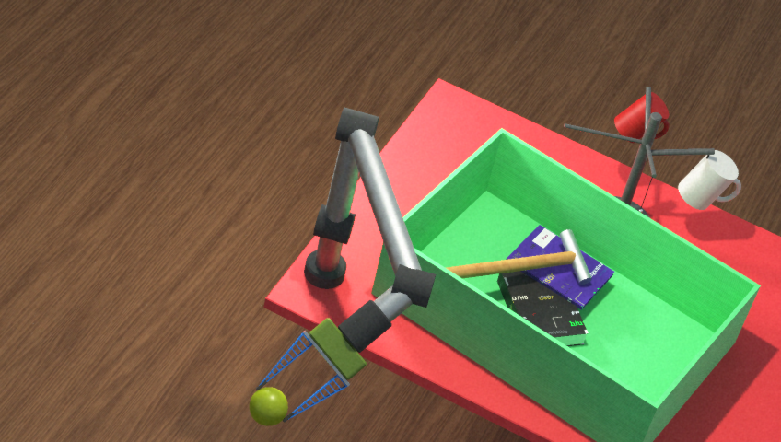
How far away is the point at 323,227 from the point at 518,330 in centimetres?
41.2

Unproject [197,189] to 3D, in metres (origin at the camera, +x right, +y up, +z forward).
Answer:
(-0.474, 0.078, 4.757)

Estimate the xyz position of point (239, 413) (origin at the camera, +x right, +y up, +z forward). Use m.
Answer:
(-0.335, -0.429, 4.303)

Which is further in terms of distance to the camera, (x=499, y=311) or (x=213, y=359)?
(x=213, y=359)

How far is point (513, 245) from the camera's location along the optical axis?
12.693 ft

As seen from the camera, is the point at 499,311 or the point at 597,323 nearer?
the point at 499,311

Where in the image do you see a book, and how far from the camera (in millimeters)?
[562,273], 3776 millimeters

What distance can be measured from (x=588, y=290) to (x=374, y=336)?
1.996 ft

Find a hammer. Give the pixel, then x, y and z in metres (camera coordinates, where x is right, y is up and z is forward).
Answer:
[532, 262], at (0.274, -0.081, 3.722)

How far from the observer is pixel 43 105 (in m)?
4.871

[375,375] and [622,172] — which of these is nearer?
[622,172]

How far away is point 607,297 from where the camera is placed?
3.811 m

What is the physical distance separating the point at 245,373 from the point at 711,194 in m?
1.176

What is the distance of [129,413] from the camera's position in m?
4.254

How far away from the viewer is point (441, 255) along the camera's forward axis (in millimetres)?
3817

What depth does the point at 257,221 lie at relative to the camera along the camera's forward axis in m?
4.715

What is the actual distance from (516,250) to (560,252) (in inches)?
3.60

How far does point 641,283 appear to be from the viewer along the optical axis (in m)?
3.840

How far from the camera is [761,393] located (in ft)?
12.164
